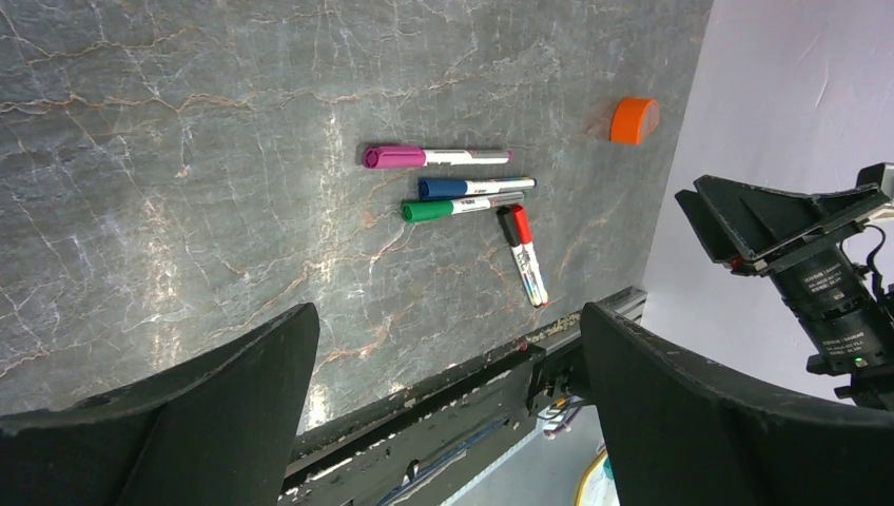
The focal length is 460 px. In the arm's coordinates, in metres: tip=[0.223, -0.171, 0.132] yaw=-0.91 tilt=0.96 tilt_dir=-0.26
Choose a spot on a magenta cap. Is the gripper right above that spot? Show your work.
Magenta cap: at (386, 157)
Going straight down, the gripper lands at: (259, 233)
Error right in the picture ≈ 0.078 m
Error up in the picture ≈ 0.030 m
Picture right, in the arm's axes = (cos(yaw), sin(yaw)) = (cos(-0.91), sin(-0.91)) = (0.614, -0.790)
Picture up, in the arm's axes = (-sin(yaw), cos(yaw)) = (0.790, 0.614)
Move = error right × picture right + error up × picture up = 0.078 × (0.614, -0.790) + 0.030 × (0.790, 0.614) = (0.072, -0.043) m
Target = tip + move = (0.223, -0.171) + (0.072, -0.043) = (0.295, -0.214) m
Distance to move = √(0.072² + (-0.043)²) = 0.084 m
Lined up (within 0.02 m)? 0.084 ≥ 0.02, so no
